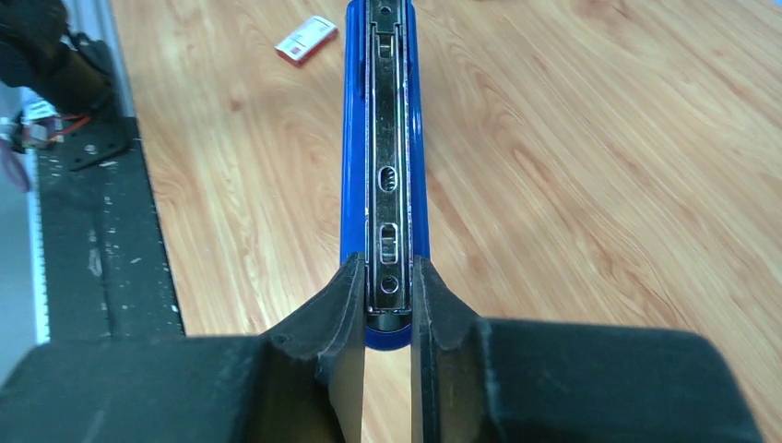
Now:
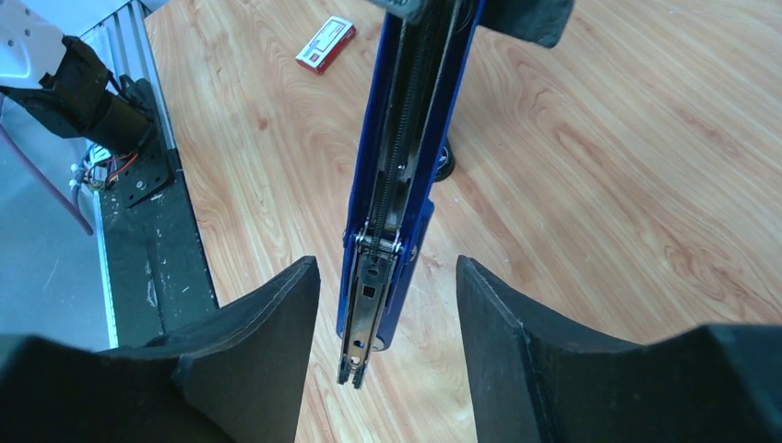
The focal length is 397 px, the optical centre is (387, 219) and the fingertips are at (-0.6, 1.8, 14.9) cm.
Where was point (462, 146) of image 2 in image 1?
[430, 151]
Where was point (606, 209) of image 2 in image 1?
[550, 219]
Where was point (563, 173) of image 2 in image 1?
[517, 185]
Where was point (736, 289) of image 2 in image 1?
[642, 289]
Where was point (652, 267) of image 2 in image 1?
[582, 268]
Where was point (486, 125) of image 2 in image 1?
[452, 135]
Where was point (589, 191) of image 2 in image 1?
[537, 202]
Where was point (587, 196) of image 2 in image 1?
[535, 206]
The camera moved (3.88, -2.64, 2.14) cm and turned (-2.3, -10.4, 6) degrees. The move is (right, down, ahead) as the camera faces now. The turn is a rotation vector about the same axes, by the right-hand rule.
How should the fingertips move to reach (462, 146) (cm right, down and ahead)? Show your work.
In image 1: (430, 151)
Lens distortion: small
Without the rotation = (430, 151) rotated by (2.3, 10.4, -6) degrees = (497, 124)
Disparity in x = 497 - 462 = 35 px
Pixels from centre = 497 - 387 = 110 px
Depth = (focal length * move right - pixels from centre * move ahead) / disparity = (397 * 3.88 - 110 * 2.14) / 35 = (1540.36 - 235.4) / 35 = 1304.96 / 35 = 37.3 cm
Right of the camera = (x - centre x) * depth / focal length = (462 - 387) * 37.3 / 397 = 7.0 cm
Down from the camera = (y - centre y) * depth / focal length = (146 - 219) * 37.3 / 397 = -6.9 cm
From the fingertips = (right, down, depth) - fingertips = (7.0, -6.9, 37.3) - (-0.6, 1.8, 14.9) = (7.6, -8.7, 22.4) cm
If I closed now, would that point be between the fingertips? no
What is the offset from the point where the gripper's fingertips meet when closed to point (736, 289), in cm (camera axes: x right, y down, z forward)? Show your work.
In image 1: (642, 289)
Lens distortion: small
Without the rotation = (642, 289) rotated by (2.3, 10.4, -6) degrees = (763, 247)
Disparity in y = 247 - 289 = -42 px
Pixels from centre = 247 - 219 = 28 px
Depth = (focal length * move down - pixels from centre * move ahead) / disparity = (397 * (-2.64) - 28 * 2.14) / (-42) = (-1048.08 - 59.92) / (-42) = -1108 / (-42) = 26.4 cm
Right of the camera ~ 23.5 cm
Down from the camera ~ 4.7 cm
From the fingertips = (right, down, depth) - fingertips = (23.5, 4.7, 26.4) - (-0.6, 1.8, 14.9) = (24.1, 2.9, 11.5) cm
If I closed now, would that point be between the fingertips? no
